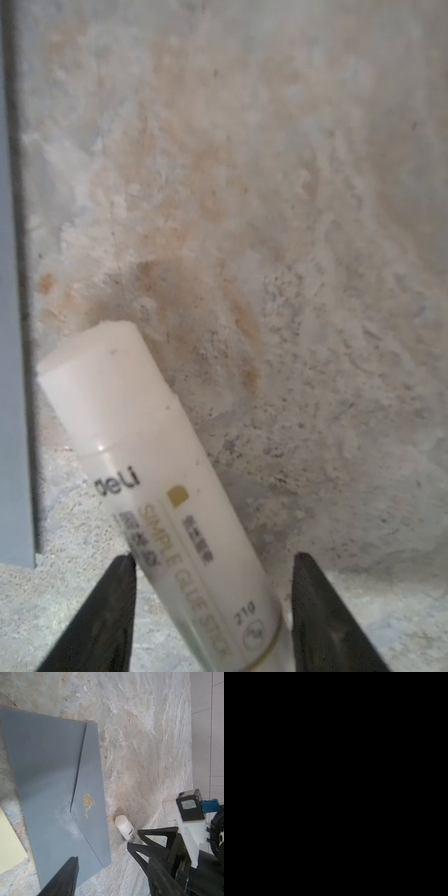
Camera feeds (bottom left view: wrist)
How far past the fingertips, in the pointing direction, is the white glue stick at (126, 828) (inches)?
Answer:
4
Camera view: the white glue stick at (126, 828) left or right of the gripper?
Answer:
right
